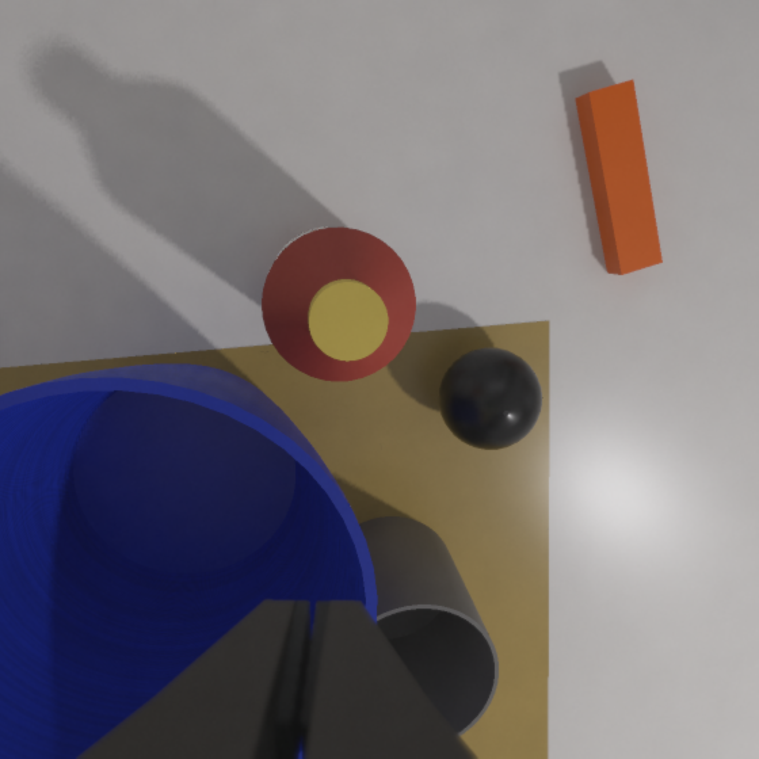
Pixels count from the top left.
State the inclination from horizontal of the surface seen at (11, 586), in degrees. 79°
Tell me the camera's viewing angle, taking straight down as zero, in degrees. 16°
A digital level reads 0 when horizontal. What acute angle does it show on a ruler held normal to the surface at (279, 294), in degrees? 35°
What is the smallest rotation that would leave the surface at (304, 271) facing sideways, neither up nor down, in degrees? 35°
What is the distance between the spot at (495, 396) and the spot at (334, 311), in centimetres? 15 cm
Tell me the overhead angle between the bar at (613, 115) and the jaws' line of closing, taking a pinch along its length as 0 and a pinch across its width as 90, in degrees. 73°
